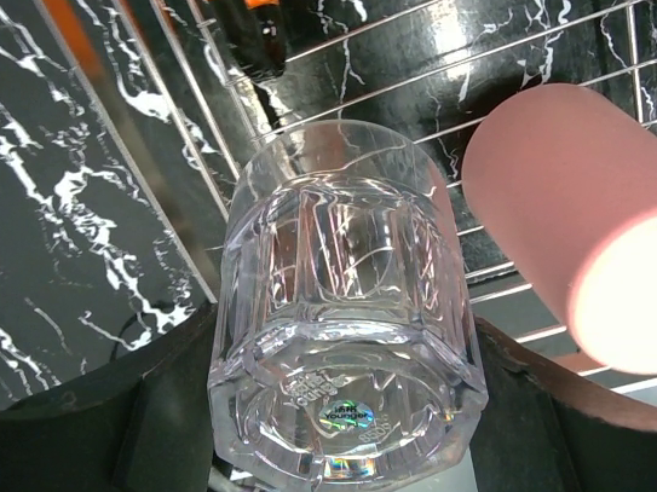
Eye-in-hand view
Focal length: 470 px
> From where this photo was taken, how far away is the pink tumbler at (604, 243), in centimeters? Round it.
13 cm
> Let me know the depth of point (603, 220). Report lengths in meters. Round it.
0.13 m
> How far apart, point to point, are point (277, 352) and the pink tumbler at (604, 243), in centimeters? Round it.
10 cm
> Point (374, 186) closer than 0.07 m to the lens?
No
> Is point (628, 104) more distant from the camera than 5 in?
Yes
